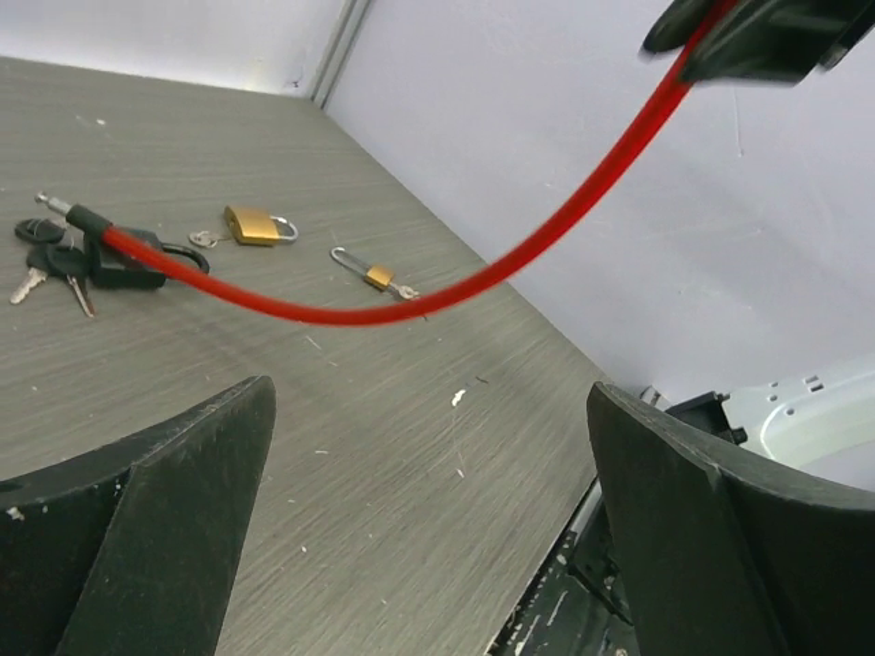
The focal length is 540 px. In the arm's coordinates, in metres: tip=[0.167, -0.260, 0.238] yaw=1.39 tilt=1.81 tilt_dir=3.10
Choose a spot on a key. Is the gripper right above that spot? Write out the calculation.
Key: pixel (37, 267)
Going straight down, the gripper lands: below the picture
Gap right in the picture ≈ -0.204 m
Gap up in the picture ≈ 0.220 m
Picture right, in the arm's axes = (cos(yaw), sin(yaw)) = (cos(1.39), sin(1.39)) = (0.180, 0.984)
Picture up, in the arm's axes = (-sin(yaw), cos(yaw)) = (-0.984, 0.180)
Move = gap right × picture right + gap up × picture up = -0.204 × (0.180, 0.984) + 0.220 × (-0.984, 0.180) = (-0.253, -0.161) m
Goal = tip + move = (0.167, -0.260) + (-0.253, -0.161) = (-0.086, -0.421) m
Length of the move = √((-0.253)² + (-0.161)²) = 0.300 m
Lined up (within 0.02 m)? 0.300 ≥ 0.02, so no
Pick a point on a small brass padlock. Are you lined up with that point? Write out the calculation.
Small brass padlock: pixel (253, 226)
Going straight down, the gripper lands: below the picture
Gap right in the picture ≈ -0.097 m
Gap up in the picture ≈ 0.375 m
Picture right, in the arm's axes = (cos(yaw), sin(yaw)) = (cos(1.39), sin(1.39)) = (0.180, 0.984)
Picture up, in the arm's axes = (-sin(yaw), cos(yaw)) = (-0.984, 0.180)
Move = gap right × picture right + gap up × picture up = -0.097 × (0.180, 0.984) + 0.375 × (-0.984, 0.180) = (-0.386, -0.028) m
Goal = tip + move = (0.167, -0.260) + (-0.386, -0.028) = (-0.219, -0.288) m
Length of the move = √((-0.386)² + (-0.028)²) = 0.387 m
Lined up (within 0.02 m)? 0.387 ≥ 0.02, so no
